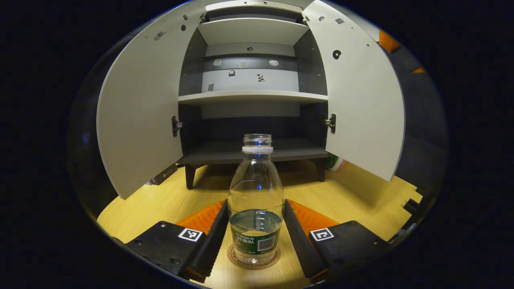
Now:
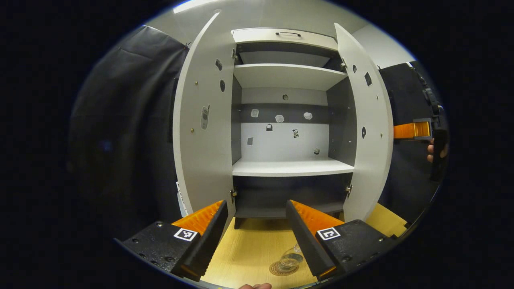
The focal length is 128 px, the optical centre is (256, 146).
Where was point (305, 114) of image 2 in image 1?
[270, 62]
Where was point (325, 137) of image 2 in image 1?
[294, 83]
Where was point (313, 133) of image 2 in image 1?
[280, 77]
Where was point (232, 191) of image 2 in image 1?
[175, 120]
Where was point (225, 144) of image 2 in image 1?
[174, 65]
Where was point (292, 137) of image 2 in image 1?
[256, 81]
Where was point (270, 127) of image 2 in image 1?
[232, 73]
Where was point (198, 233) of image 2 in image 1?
on the gripper
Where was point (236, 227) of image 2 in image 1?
[189, 185]
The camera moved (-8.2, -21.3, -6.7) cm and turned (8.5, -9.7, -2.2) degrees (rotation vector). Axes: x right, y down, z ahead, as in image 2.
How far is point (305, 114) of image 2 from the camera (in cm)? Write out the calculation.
Same point in image 1: (270, 62)
Lens distortion: too large to triangulate
Depth by eye ~ 65.8 cm
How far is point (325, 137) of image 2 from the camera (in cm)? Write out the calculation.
Same point in image 1: (294, 83)
Lens distortion: too large to triangulate
Depth by eye ~ 66.1 cm
